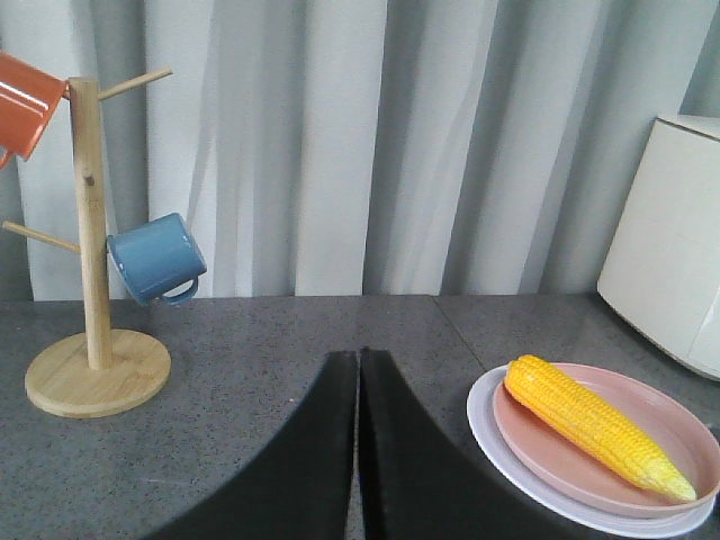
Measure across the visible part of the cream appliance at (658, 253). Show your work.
Real span ≈ 31.0 cm
Opposite edges: (658, 117), (658, 347)
Apparent span = 347 - 117 = 230 px
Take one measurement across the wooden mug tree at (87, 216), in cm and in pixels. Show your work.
Real span ≈ 29.3 cm
Opposite edges: (87, 78), (87, 416)
Apparent span = 416 - 78 = 338 px
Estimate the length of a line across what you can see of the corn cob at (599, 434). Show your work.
Real span ≈ 4.6 cm
Opposite edges: (587, 452), (617, 411)
Apparent span = sqrt((617 - 587)^2 + (452 - 411)^2) = 51 px
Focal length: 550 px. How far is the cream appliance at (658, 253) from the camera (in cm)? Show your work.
Depth = focal length * real span / apparent span = 550 * 31.0 / 230 = 74.1 cm
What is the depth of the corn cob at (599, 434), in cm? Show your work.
Depth = focal length * real span / apparent span = 550 * 4.6 / 51 = 49.6 cm
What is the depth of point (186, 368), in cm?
58.8
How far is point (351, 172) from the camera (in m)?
0.686
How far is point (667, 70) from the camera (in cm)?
73.6
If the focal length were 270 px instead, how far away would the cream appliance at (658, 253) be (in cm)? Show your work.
Depth = focal length * real span / apparent span = 270 * 31.0 / 230 = 36.4 cm
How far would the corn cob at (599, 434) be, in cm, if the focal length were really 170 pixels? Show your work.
Depth = focal length * real span / apparent span = 170 * 4.6 / 51 = 15.3 cm
